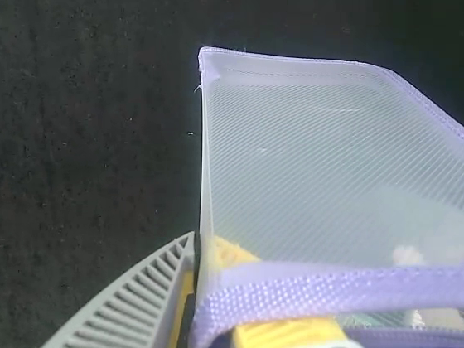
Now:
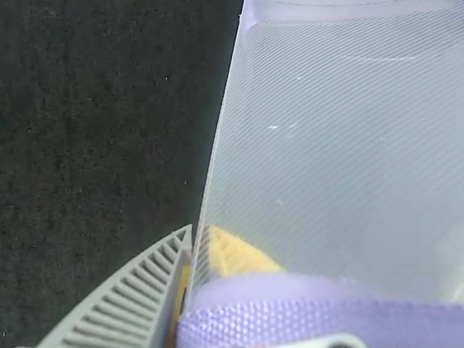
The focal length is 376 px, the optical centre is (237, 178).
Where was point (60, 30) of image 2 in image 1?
[36, 87]
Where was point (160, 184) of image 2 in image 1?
[133, 214]
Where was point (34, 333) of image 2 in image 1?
out of view
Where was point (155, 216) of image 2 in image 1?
[131, 244]
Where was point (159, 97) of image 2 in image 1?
[126, 136]
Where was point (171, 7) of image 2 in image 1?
[130, 59]
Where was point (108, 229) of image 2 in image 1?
[89, 260]
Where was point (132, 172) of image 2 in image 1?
[107, 205]
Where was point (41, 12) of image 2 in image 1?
[18, 73]
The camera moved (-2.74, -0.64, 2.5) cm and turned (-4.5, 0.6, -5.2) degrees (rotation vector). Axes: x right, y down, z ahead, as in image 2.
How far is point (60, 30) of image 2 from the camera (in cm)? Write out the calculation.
In image 1: (36, 87)
Lens distortion: small
With the camera's turn undone = (36, 87) rotated by (4.5, -0.6, 5.2) degrees = (37, 36)
Shift in x = 37 - 60 = -23 px
Pixels from centre = 37 - 237 = -200 px
Depth = (focal length × move right - pixels from centre × move ahead) / shift = (376 × (-2.74) - (-200) × 2.5) / (-23) = (-1030.24 - (-500)) / (-23) = -530.24 / (-23) = 23.1 cm
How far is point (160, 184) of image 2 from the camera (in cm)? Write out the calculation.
In image 1: (133, 214)
Lens distortion: small
With the camera's turn undone = (133, 214) rotated by (4.5, -0.6, 5.2) degrees = (128, 175)
Shift in x = 128 - 160 = -32 px
Pixels from centre = 128 - 237 = -109 px
Depth = (focal length × move right - pixels from centre × move ahead) / shift = (376 × (-2.74) - (-109) × 2.5) / (-32) = (-1030.24 - (-272.5)) / (-32) = -757.74 / (-32) = 23.7 cm
